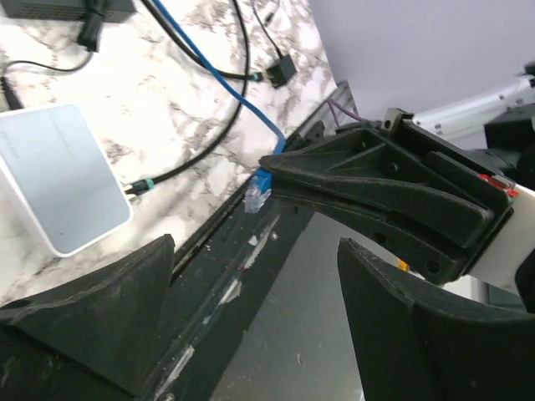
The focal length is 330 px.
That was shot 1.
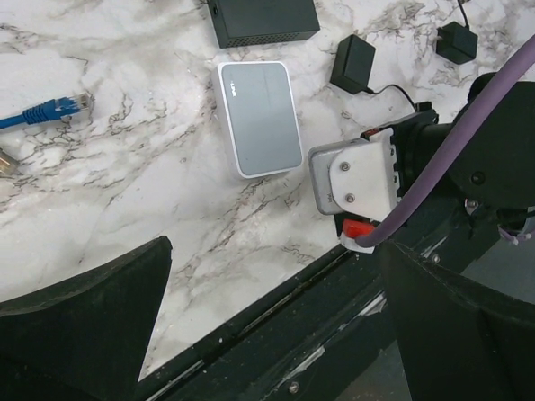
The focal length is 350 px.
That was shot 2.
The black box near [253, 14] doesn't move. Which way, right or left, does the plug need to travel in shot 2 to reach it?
Left
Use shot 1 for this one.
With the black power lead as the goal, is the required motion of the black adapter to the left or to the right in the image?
Left
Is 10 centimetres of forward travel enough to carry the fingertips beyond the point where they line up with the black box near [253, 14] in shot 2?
No
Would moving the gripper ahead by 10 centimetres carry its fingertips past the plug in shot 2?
No
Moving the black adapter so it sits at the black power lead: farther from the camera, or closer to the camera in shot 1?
Closer
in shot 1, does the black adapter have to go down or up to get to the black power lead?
Down
